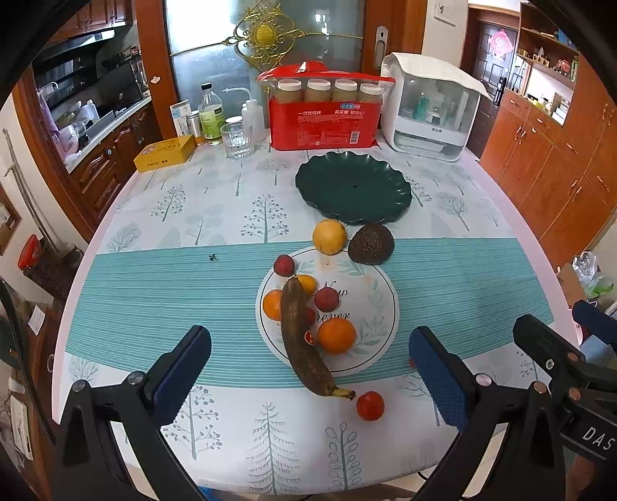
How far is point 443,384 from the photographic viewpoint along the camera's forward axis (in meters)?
0.072

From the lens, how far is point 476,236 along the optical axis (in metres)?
0.412

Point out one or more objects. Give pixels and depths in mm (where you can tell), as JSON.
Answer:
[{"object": "yellow tin", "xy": [164, 153], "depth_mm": 536}, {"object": "white cabinet appliance", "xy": [432, 108], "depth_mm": 480}, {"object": "empty dark green scalloped plate", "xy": [353, 187], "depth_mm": 475}, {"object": "glass", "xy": [237, 141]}, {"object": "browned banana", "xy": [303, 343], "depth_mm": 256}, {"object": "round printed mat", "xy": [370, 308], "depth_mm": 324}]

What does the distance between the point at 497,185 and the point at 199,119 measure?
0.952 meters

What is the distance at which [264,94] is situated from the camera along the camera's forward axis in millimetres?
617

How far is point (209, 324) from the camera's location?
306 mm

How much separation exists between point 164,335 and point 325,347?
0.763 feet

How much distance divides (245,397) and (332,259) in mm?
240

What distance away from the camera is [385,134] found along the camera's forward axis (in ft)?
1.983

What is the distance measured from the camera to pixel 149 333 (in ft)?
0.948

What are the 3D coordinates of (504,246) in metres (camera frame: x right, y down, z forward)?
(0.450, -0.034, 0.400)

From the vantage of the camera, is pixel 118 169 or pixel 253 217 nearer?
pixel 253 217

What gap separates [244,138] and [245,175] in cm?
11.5

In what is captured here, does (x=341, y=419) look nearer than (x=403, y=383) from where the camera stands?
Yes

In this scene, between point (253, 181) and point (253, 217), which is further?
point (253, 181)

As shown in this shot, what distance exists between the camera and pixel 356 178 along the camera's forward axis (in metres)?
0.495

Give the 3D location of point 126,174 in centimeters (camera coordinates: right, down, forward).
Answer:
(-133.2, -64.1, 129.0)

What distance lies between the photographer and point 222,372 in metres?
0.267
